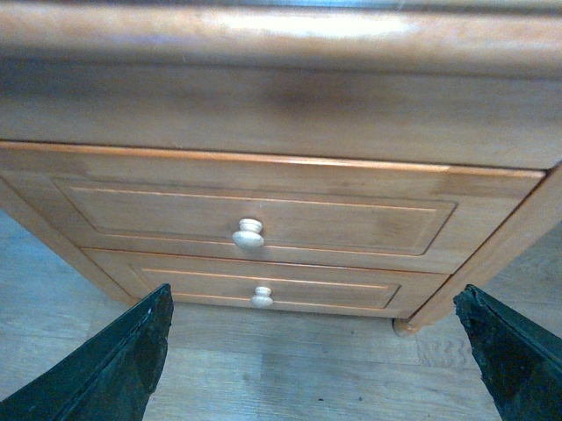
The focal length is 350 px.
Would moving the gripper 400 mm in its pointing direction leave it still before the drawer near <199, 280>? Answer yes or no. no
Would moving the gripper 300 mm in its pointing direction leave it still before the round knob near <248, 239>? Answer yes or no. no
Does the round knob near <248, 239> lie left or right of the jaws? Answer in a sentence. Relative to my fingers, the round knob near <248, 239> is on my left.
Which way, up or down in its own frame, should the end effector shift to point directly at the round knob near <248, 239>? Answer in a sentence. To aim directly at the round knob near <248, 239>, the end effector must shift, in its own frame, down.
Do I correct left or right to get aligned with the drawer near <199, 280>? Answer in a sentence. From the hand's current position, the drawer near <199, 280> is to the left.
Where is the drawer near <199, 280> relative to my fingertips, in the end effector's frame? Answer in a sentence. Using the gripper's own axes, the move from the fingertips to the drawer near <199, 280> is 100 mm left, 189 mm down and 225 mm forward.
